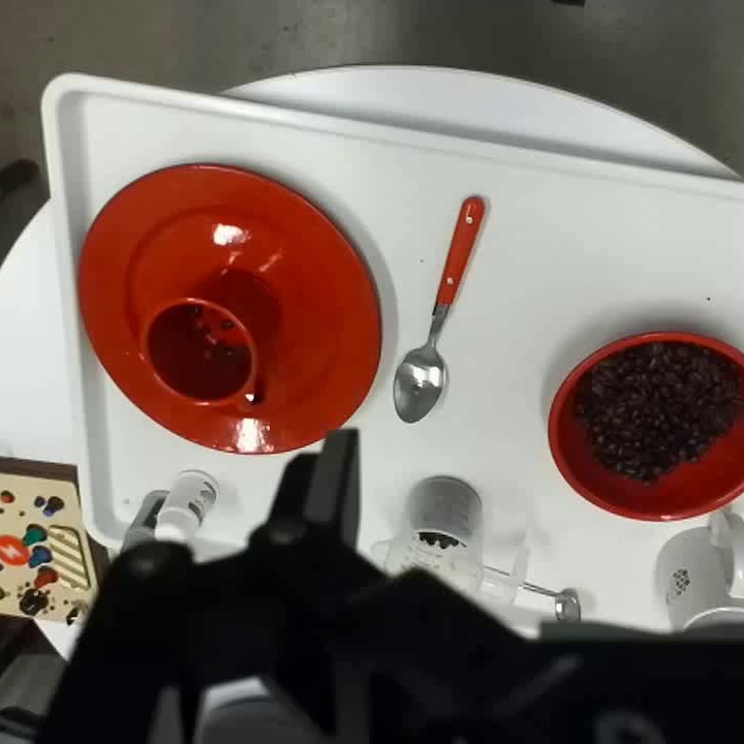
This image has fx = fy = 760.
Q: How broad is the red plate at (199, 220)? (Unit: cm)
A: 25.9 cm
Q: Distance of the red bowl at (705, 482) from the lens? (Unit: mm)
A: 598 mm
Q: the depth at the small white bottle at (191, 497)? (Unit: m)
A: 0.705 m
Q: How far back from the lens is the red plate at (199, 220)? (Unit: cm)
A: 60.0 cm
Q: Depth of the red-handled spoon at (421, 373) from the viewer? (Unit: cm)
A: 62.4 cm
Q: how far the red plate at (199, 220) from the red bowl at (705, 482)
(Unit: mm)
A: 449 mm
